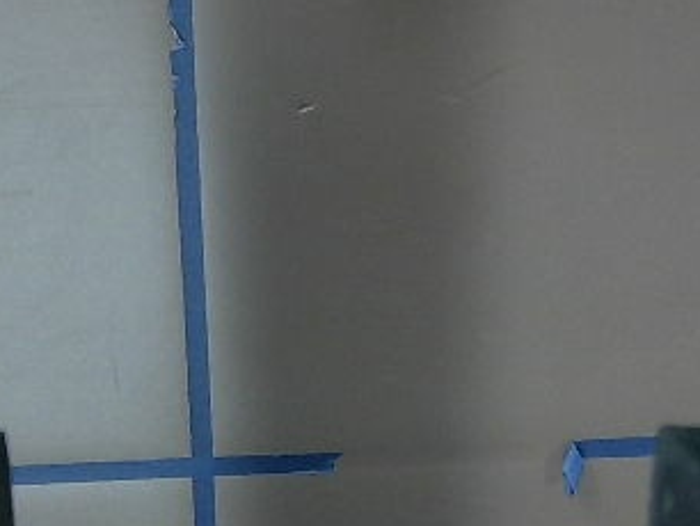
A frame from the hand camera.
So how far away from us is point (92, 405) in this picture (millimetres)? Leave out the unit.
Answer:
474
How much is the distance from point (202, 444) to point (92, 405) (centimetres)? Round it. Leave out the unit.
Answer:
5
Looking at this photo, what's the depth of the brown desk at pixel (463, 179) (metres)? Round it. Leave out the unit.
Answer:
0.46
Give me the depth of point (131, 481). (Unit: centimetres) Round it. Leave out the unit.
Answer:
49
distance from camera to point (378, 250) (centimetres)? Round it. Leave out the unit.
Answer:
46
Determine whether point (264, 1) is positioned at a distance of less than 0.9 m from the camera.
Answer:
Yes.
